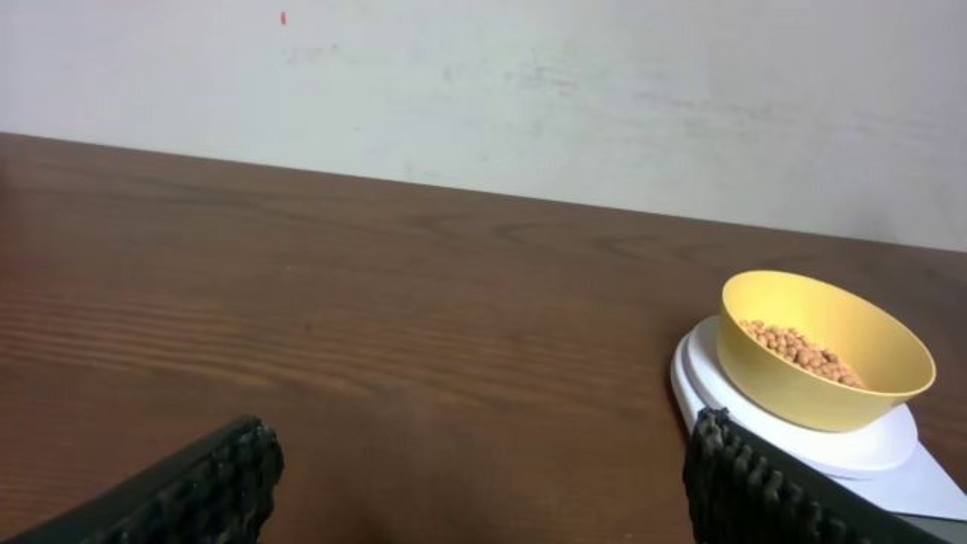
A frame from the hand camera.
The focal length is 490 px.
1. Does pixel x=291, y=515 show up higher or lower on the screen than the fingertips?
lower
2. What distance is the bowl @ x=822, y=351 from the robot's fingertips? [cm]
~34.0cm
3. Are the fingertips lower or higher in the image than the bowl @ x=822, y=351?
lower
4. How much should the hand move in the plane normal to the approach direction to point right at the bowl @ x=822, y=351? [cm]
right: 23.4cm, down: 12.6cm
